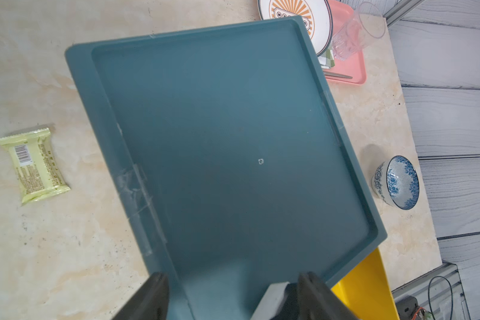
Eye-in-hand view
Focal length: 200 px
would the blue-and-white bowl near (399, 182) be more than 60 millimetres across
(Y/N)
Y
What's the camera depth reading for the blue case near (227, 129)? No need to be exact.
142 millimetres
